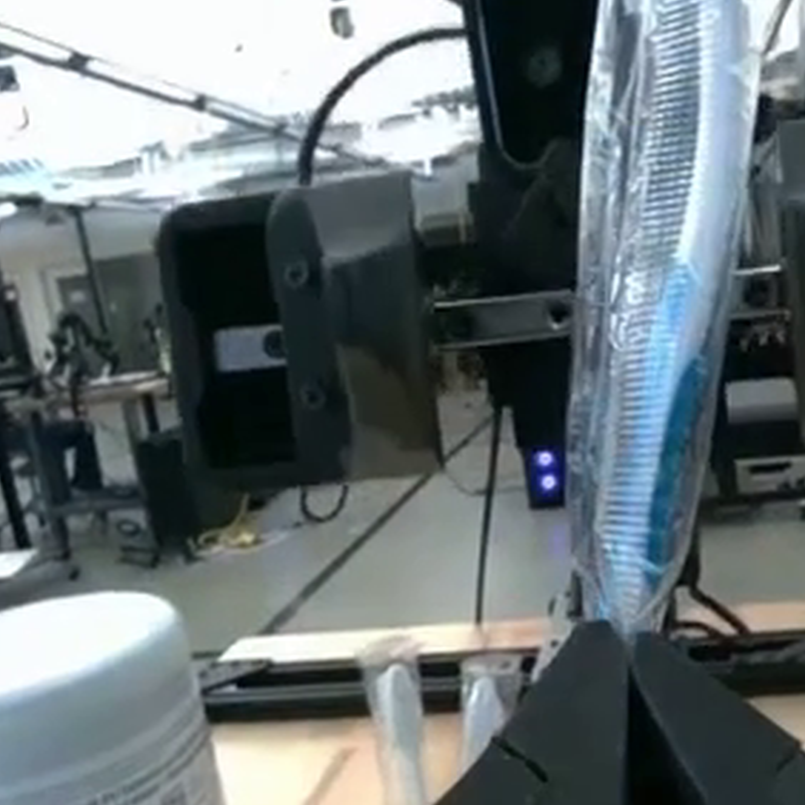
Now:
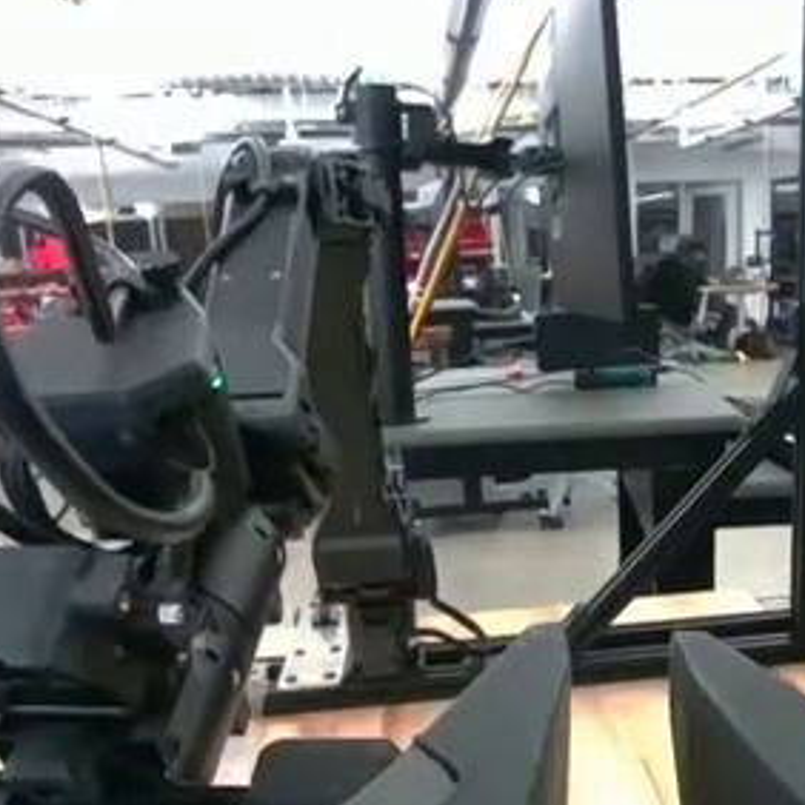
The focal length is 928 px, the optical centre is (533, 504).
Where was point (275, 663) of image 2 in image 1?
[529, 655]
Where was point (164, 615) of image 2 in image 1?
moved
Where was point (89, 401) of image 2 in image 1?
moved
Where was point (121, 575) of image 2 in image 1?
moved
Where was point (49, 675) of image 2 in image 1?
moved
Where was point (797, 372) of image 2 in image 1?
out of view
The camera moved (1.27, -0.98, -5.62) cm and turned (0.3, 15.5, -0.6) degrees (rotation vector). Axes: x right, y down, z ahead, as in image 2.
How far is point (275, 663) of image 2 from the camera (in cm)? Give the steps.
Same point in image 1: (529, 655)
Lens distortion: small
Without the rotation = (529, 655) rotated by (-0.3, -15.5, 0.6) degrees = (270, 665)
Parallax in x = 270 - 275 = -5 px, too small to triangulate
Depth ≈ 76.1 cm
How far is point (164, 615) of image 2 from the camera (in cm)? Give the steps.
Same point in image 1: it moved, so can't triangulate
Depth ≈ 25.4 cm
